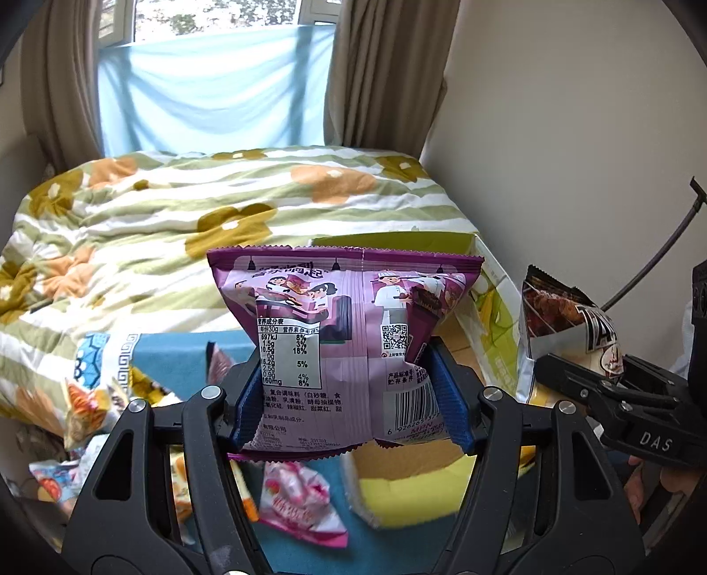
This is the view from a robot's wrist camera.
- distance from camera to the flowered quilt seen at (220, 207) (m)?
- The camera is separated from the flowered quilt seen at (220, 207) by 0.786 m.
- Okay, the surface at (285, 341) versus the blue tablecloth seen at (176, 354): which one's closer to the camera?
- Depth-wise, of the surface at (285, 341) and the blue tablecloth seen at (176, 354), the nearer is the surface at (285, 341).
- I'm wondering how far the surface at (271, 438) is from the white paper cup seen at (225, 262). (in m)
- I don't see any white paper cup in this image.
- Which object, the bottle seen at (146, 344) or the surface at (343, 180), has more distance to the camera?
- I don't see a bottle.
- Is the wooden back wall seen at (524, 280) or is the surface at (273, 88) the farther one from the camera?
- I can't find the wooden back wall in this picture.
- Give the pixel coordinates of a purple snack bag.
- (348, 335)
